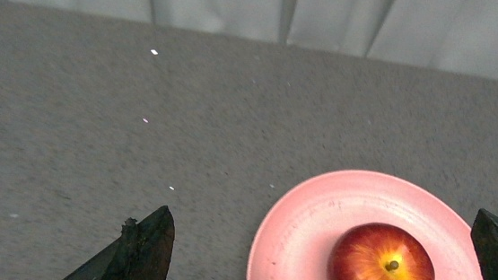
The horizontal direction the plate at (292, 267) must move in the image to reach the apple at (380, 276) is right.
The vertical direction in the image that takes the gripper toward the apple at (380, 276) is down.
